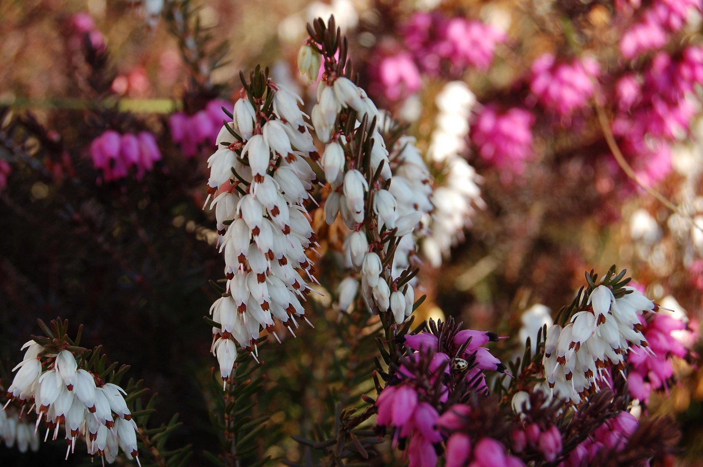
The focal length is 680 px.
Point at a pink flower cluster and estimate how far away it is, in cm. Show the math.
Pixel: (436, 51)
Opposite edges: (378, 74), (493, 27)
Apparent size = sqrt((493 - 378)^2 + (74 - 27)^2) = 124 px
Real size: about 3.3 cm
Depth = focal length * real size / apparent size = 680 * 3.3 / 124 = 18.1 cm
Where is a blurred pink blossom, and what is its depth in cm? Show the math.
Pixel: (504, 137)
Opposite edges: (483, 108), (524, 166)
Apparent size = sqrt((524 - 483)^2 + (166 - 108)^2) = 71 px
Real size: about 1.9 cm
Depth = focal length * real size / apparent size = 680 * 1.9 / 71 = 18.2 cm
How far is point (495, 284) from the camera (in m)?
0.200
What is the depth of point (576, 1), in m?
0.175
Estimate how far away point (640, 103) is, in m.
0.178
